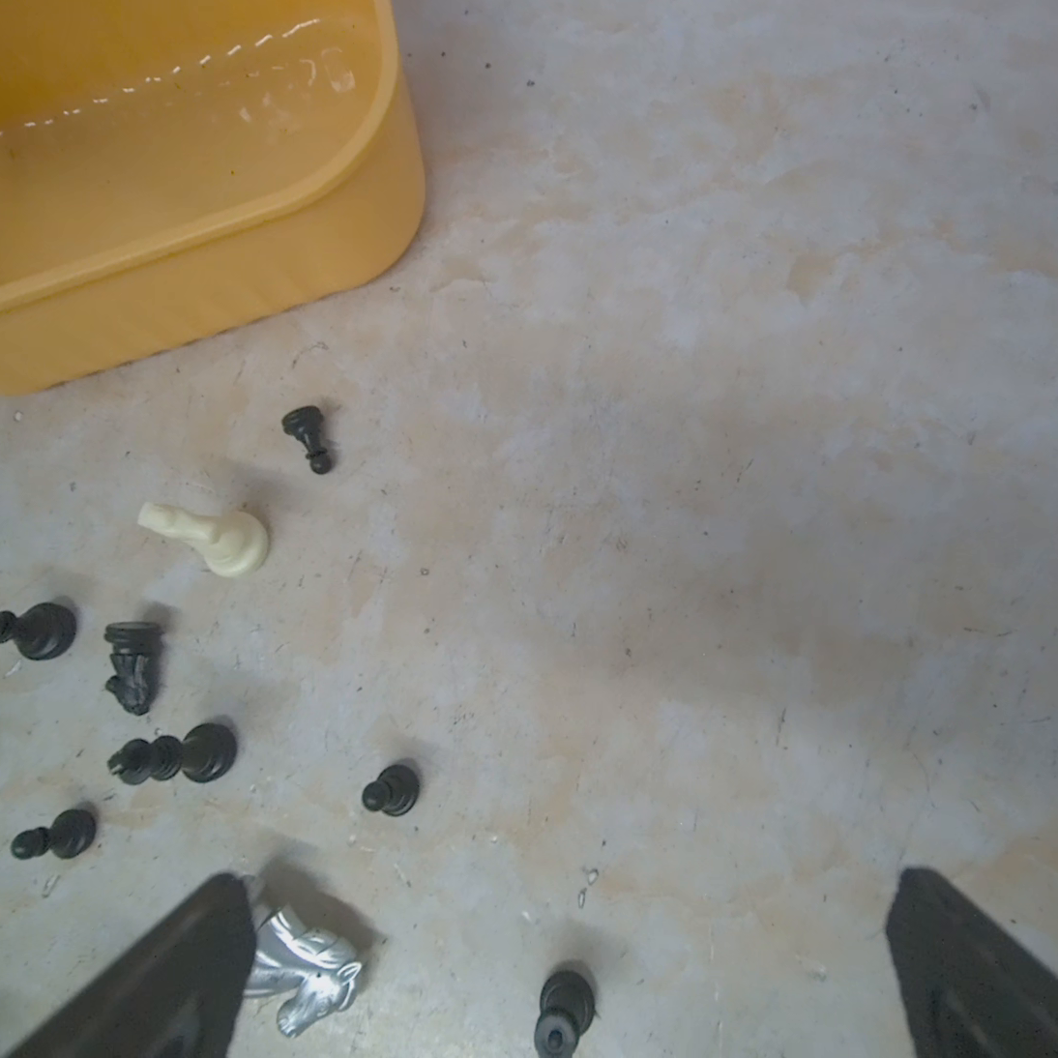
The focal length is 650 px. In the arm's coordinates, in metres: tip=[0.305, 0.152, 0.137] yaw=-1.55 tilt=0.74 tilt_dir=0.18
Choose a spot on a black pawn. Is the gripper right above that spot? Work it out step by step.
Black pawn: pixel (40, 632)
Where the gripper would land: (629, 770)
Gap right in the picture ≈ -0.222 m
Gap up in the picture ≈ 0.041 m
Picture right, in the arm's axes = (cos(yaw), sin(yaw)) = (cos(-1.55), sin(-1.55)) = (0.021, -1.000)
Picture up, in the arm's axes = (-sin(yaw), cos(yaw)) = (1.000, 0.021)
Move = gap right × picture right + gap up × picture up = -0.222 × (0.021, -1.000) + 0.041 × (1.000, 0.021) = (0.036, 0.223) m
New position = tip + move = (0.305, 0.152) + (0.036, 0.223) = (0.341, 0.375) m
Length of the move = √(0.036² + 0.223²) = 0.226 m
Lined up (within 0.02 m)? 0.226 ≥ 0.02, so no
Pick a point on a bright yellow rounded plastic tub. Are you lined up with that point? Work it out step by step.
Bright yellow rounded plastic tub: pixel (92, 149)
Where the gripper would land: (629, 770)
Gap right in the picture ≈ -0.249 m
Gap up in the picture ≈ 0.249 m
Picture right, in the arm's axes = (cos(yaw), sin(yaw)) = (cos(-1.55), sin(-1.55)) = (0.021, -1.000)
Picture up, in the arm's axes = (-sin(yaw), cos(yaw)) = (1.000, 0.021)
Move = gap right × picture right + gap up × picture up = -0.249 × (0.021, -1.000) + 0.249 × (1.000, 0.021) = (0.244, 0.254) m
New position = tip + move = (0.305, 0.152) + (0.244, 0.254) = (0.549, 0.406) m
Length of the move = √(0.244² + 0.254²) = 0.352 m
Lined up (within 0.02 m)? 0.352 ≥ 0.02, so no
